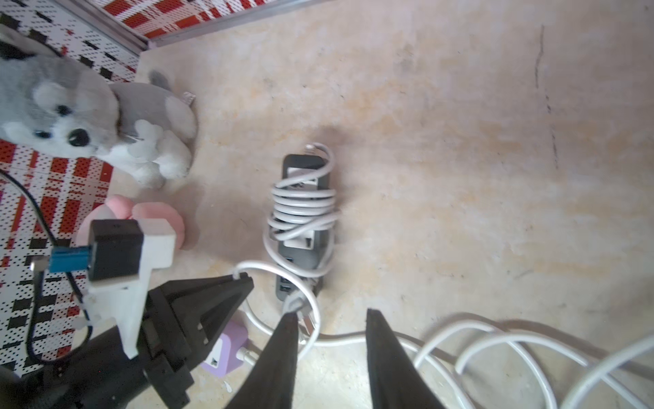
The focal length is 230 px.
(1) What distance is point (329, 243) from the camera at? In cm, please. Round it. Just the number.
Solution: 27
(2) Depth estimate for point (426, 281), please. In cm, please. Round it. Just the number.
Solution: 25
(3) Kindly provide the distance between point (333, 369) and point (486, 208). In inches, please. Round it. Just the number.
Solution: 9
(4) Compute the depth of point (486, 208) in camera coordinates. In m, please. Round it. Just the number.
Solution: 0.24
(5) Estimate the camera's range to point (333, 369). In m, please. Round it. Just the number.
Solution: 0.27
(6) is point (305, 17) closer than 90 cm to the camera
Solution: Yes
